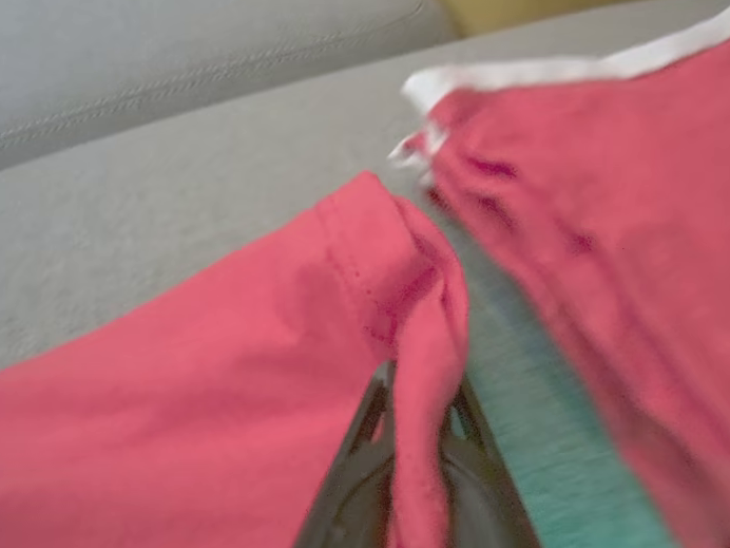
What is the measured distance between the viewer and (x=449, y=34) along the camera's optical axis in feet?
1.537

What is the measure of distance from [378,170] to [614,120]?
0.085 meters

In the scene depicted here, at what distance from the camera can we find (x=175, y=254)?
0.179 m

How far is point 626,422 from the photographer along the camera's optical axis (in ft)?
0.329

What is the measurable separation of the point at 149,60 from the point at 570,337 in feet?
1.368

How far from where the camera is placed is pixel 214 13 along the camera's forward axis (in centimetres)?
44.8

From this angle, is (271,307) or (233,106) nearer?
(271,307)

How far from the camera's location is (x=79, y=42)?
44.6 cm

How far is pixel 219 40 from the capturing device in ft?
1.413

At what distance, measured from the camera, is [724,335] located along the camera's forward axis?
0.091 m

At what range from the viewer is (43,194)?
23.7 centimetres

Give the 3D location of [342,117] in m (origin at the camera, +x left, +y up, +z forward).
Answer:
(0.009, 0.068, 0.239)

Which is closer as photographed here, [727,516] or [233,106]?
[727,516]

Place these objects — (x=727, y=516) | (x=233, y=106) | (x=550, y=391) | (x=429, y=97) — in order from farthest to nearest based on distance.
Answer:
1. (x=233, y=106)
2. (x=429, y=97)
3. (x=550, y=391)
4. (x=727, y=516)

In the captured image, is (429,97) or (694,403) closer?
(694,403)

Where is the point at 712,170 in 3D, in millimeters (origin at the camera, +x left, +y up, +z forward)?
(-83, 25, 120)

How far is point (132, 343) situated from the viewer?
0.134 meters

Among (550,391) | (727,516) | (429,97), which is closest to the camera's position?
(727,516)

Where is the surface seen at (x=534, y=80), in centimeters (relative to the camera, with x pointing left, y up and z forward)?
(-4.8, 5.4, 15.0)

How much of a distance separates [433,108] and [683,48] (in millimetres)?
90

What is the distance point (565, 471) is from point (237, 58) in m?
0.404

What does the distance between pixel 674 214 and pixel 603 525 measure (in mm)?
67

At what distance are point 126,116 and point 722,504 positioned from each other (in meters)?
0.439
